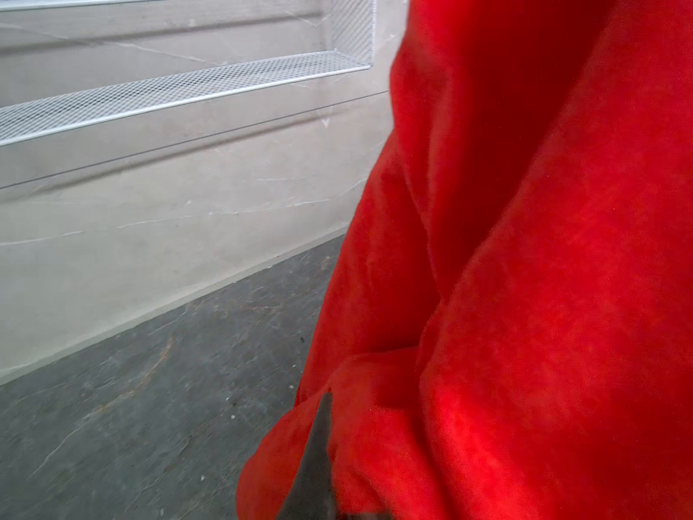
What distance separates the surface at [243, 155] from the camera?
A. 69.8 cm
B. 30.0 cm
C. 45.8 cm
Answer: C. 45.8 cm
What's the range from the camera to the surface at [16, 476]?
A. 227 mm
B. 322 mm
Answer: B. 322 mm
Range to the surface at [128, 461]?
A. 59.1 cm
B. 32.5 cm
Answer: B. 32.5 cm
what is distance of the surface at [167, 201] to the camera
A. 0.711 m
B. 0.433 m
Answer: B. 0.433 m
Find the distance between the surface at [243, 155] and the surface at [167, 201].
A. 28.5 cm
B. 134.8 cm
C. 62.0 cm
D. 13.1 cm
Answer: D. 13.1 cm
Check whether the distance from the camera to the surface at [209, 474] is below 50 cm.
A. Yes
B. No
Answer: A. Yes
